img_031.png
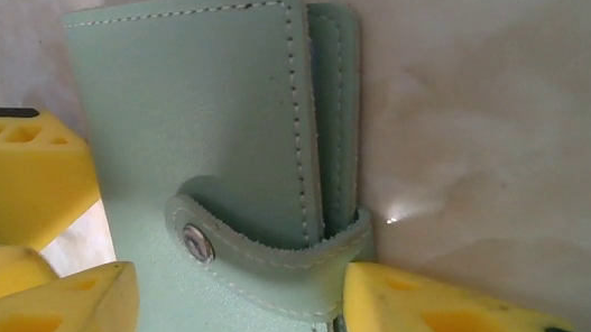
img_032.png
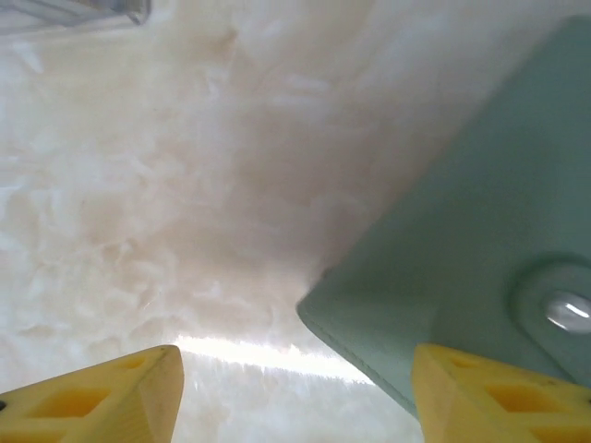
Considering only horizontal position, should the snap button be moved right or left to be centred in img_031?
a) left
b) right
b
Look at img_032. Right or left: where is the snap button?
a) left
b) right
b
